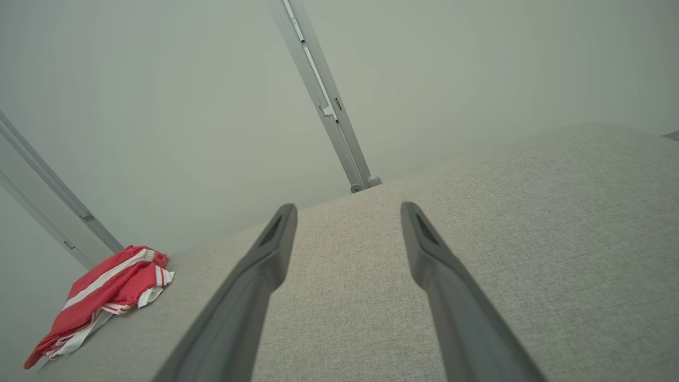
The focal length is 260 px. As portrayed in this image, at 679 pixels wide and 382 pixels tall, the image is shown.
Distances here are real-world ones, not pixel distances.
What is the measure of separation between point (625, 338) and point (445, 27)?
57.0 centimetres

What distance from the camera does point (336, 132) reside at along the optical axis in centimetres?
64.5

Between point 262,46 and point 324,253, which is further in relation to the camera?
point 262,46

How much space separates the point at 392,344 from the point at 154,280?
443 mm

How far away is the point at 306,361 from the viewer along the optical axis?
0.785 ft

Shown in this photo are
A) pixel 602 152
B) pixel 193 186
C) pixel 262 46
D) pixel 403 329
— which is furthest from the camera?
pixel 193 186

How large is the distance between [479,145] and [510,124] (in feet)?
0.256

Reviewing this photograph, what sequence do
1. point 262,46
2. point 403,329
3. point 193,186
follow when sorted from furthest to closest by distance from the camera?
point 193,186, point 262,46, point 403,329

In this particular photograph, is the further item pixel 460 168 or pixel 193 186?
pixel 193 186

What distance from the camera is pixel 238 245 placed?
0.491 metres

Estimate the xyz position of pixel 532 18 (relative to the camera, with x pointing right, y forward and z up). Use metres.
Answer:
(0.391, 0.506, 0.344)

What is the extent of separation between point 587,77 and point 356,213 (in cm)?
60.0

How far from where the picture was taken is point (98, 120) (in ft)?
2.328

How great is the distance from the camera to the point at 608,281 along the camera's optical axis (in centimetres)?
19.3

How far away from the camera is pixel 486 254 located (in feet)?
0.841

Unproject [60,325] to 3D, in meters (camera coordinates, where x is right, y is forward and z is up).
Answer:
(-0.480, 0.422, -0.235)

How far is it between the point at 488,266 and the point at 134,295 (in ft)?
1.787

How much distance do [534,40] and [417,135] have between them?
0.299 meters

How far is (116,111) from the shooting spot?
0.692 m

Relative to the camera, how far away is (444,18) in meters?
0.522

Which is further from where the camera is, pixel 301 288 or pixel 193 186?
pixel 193 186

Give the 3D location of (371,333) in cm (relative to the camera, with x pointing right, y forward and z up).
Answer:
(3.0, 23.5, -13.0)

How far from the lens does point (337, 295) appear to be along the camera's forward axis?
0.287m
